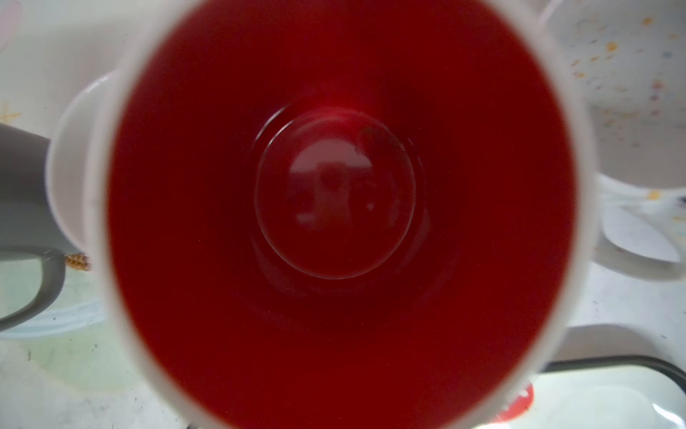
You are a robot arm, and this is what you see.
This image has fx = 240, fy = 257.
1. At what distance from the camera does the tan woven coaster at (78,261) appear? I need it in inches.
About 7.9 inches from the camera.
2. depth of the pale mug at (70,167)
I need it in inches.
About 4.7 inches.
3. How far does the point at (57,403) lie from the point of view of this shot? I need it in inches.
Around 7.7 inches.
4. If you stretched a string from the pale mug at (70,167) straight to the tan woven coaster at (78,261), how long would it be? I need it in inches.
They're about 5.1 inches apart.
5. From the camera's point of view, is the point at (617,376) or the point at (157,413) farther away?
The point at (157,413) is farther.
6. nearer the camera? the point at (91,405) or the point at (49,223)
The point at (49,223) sits closer.
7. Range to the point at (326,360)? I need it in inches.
Somewhere near 2.6 inches.
